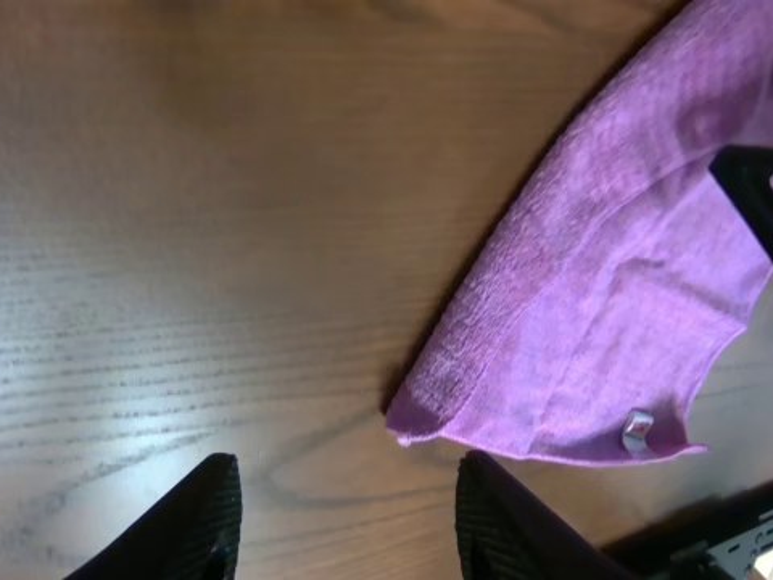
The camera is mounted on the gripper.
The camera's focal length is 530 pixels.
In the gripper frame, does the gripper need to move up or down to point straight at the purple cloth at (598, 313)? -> down
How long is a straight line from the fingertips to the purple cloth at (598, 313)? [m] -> 0.277
